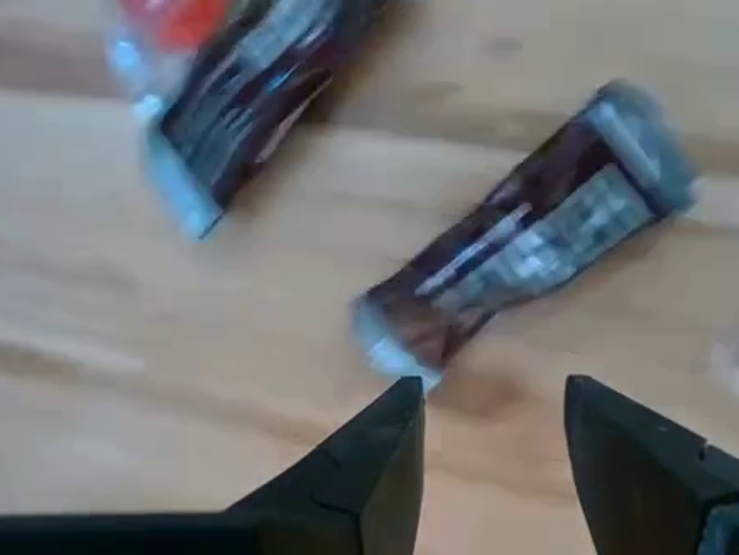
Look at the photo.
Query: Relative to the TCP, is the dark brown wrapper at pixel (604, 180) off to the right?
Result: Yes
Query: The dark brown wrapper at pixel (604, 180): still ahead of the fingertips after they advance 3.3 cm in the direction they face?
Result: No
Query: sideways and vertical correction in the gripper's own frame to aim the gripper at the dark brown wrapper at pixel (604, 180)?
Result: Right 2.1 cm and up 4.0 cm
